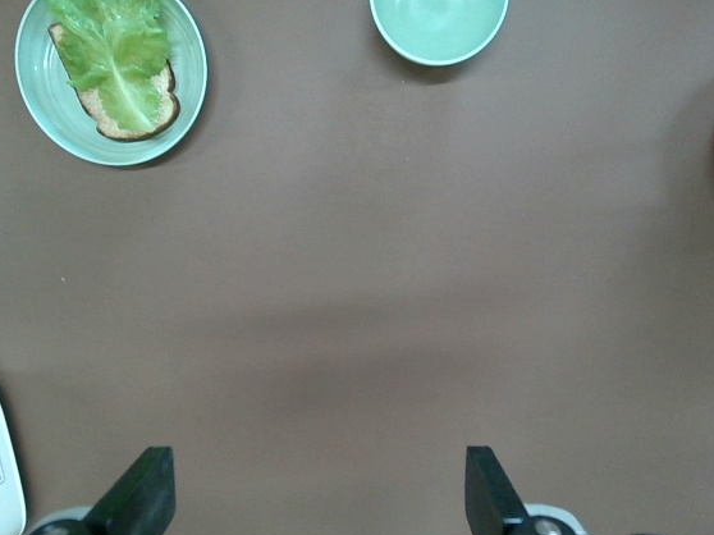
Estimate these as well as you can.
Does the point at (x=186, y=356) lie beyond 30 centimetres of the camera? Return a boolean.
true

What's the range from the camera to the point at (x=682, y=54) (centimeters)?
Roughly 53.4 centimetres from the viewpoint.

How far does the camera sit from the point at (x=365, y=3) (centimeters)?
It's about 52.5 centimetres away.

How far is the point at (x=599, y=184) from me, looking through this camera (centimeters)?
Looks like 55.4 centimetres.

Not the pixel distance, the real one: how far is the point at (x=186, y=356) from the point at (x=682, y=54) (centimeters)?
About 64.6 centimetres apart.

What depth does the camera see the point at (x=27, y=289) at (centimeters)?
Roughly 56.7 centimetres.

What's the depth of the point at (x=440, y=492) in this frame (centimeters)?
The camera is 60.6 centimetres from the point at (x=440, y=492).

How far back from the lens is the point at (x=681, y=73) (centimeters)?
Roughly 53.7 centimetres from the viewpoint.

